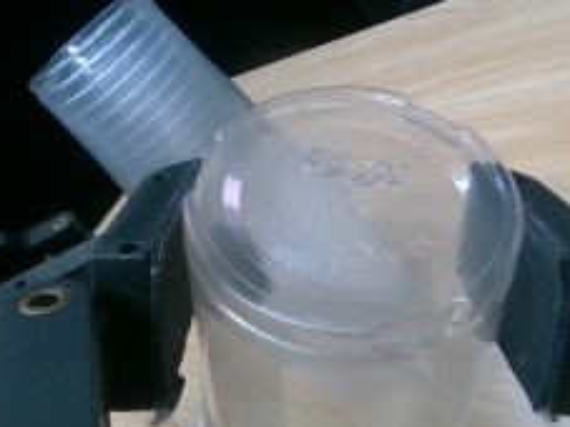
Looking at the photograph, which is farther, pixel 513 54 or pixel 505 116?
pixel 513 54

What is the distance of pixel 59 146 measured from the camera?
1189 mm

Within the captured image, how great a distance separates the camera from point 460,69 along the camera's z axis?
380 millimetres

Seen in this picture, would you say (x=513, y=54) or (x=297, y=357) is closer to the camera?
(x=297, y=357)

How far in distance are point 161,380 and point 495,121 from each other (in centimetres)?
28.8

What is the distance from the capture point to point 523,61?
0.34 meters

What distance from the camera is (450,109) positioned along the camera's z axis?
35.4 cm

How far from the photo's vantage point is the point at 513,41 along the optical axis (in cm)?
36.1

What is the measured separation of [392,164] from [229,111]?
10.5 cm

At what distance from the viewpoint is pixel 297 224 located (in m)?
0.09

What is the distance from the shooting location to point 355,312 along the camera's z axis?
0.07 metres

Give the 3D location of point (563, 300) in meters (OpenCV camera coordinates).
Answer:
(0.038, 0.012, 0.075)

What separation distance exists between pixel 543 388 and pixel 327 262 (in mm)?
36

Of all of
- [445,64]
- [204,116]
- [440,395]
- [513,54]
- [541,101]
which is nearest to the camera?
[440,395]

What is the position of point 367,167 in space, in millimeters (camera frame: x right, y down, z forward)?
(14, -8, 91)

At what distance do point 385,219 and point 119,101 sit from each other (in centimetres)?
11.0

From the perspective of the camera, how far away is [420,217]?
8.5cm
